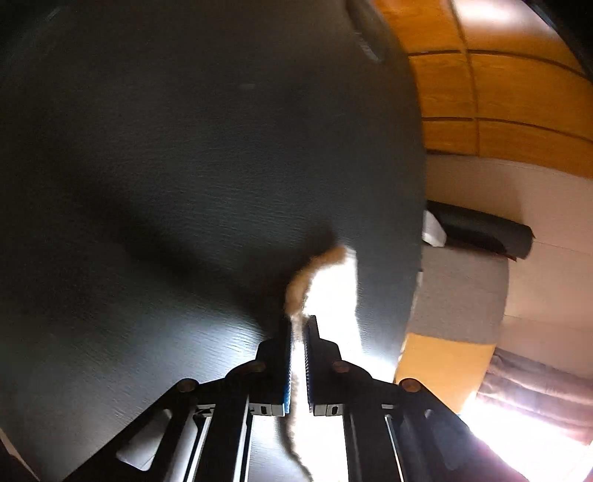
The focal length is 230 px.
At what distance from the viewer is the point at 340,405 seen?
6.6 centimetres

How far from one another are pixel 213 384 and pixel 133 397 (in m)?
0.066

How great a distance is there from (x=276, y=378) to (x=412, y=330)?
0.940m

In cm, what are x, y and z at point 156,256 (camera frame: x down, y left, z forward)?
(-0.1, 6.3, 9.0)

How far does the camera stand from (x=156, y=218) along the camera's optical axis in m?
0.088

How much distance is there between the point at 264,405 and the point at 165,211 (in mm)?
89

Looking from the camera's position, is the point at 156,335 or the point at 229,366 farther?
the point at 229,366

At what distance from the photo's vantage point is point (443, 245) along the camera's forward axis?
77.6cm

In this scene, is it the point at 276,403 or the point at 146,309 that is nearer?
the point at 276,403

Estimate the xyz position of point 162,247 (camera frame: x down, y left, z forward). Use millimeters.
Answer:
(-5, 61, 92)

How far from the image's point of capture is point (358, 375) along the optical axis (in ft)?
0.244

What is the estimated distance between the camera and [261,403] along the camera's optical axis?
0.065 meters

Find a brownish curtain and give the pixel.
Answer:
[537,392]

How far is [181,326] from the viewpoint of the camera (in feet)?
0.339

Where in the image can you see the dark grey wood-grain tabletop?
(178,178)

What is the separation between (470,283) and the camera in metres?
0.714

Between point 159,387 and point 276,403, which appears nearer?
point 276,403

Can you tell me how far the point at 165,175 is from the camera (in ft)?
0.286

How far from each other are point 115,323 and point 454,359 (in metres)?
1.087
